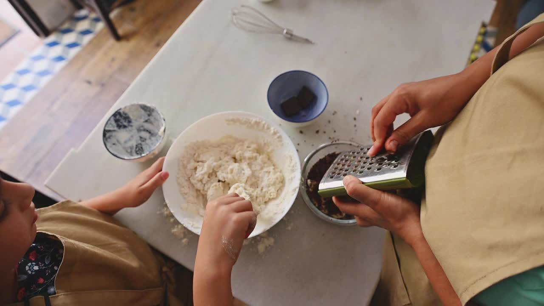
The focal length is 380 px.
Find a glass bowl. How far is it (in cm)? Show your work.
Location: (311, 162)
Edges: (321, 218), (326, 143)
Size in pixels = √((326 - 321)² + (218 - 143)²) = 75 px
Real size ≈ 13.6 cm
Depth = focal length · real size / size in pixels = 380 · 13.6 / 75 = 68.9 cm
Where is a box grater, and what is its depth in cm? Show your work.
Location: (380, 168)
Edges: (320, 183), (426, 157)
Size in pixels = √((426 - 320)² + (183 - 157)²) = 109 px
Real size ≈ 16.0 cm
Depth = focal length · real size / size in pixels = 380 · 16.0 / 109 = 55.8 cm
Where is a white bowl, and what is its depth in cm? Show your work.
Location: (239, 131)
Edges: (162, 167), (299, 170)
Size in pixels = √((299 - 162)² + (170 - 167)²) = 137 px
Real size ≈ 23.9 cm
Depth = focal length · real size / size in pixels = 380 · 23.9 / 137 = 66.3 cm
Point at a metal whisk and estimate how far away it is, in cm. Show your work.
Location: (261, 23)
Edges: (230, 11), (312, 43)
Size in pixels = √((312 - 230)² + (43 - 11)²) = 88 px
Real size ≈ 19.7 cm
Depth = focal length · real size / size in pixels = 380 · 19.7 / 88 = 85.1 cm
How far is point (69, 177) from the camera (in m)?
0.719
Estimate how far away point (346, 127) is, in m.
0.735
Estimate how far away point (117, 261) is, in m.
0.607
